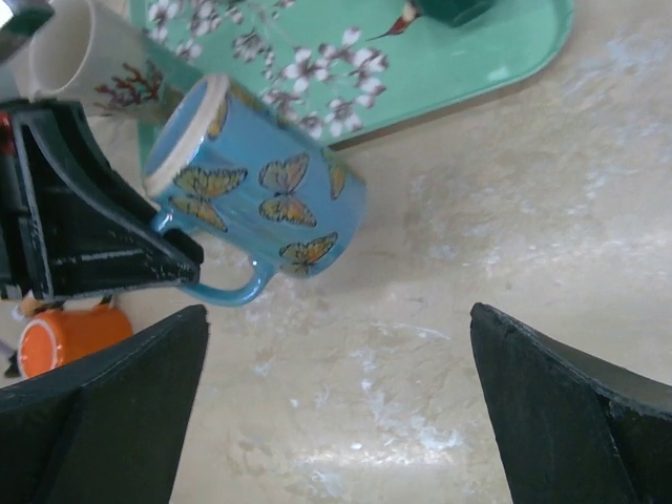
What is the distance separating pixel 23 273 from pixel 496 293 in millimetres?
306

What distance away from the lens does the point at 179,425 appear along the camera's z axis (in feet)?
0.40

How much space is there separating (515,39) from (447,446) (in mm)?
320

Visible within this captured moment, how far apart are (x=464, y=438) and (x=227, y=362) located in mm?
241

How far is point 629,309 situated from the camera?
0.996 ft

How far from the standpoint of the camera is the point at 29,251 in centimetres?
23.9

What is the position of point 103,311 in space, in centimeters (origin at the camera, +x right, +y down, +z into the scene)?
(-26.7, 6.8, 52.2)

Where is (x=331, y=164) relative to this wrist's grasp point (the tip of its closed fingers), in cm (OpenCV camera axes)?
(-0.3, -7.9, 11.6)

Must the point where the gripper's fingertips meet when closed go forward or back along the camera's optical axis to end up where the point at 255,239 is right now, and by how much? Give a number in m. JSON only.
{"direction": "forward", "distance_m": 0.111}

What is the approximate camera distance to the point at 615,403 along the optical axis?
7.0cm

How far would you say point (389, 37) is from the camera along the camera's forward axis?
398 mm

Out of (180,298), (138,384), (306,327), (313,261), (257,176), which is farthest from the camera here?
(180,298)

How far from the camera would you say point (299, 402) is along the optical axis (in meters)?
0.42

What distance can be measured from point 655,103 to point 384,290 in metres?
0.24

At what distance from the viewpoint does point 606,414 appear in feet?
0.23

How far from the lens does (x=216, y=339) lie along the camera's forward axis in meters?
0.47

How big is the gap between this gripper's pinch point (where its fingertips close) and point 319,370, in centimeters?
27.6

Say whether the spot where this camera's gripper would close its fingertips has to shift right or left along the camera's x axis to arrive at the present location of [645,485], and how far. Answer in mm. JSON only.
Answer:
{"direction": "right", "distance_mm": 44}

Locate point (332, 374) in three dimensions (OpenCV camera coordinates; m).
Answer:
(-0.003, 0.109, 0.405)

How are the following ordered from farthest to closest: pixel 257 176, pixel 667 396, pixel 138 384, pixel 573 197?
pixel 573 197
pixel 257 176
pixel 138 384
pixel 667 396

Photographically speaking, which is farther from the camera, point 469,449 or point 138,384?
point 469,449

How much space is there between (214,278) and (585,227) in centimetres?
34.5

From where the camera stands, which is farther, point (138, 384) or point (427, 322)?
point (427, 322)

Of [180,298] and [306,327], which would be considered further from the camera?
[180,298]

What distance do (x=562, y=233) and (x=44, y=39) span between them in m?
0.47

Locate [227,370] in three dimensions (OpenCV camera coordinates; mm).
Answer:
(-110, 120, 461)

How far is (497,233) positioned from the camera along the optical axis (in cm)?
34.8
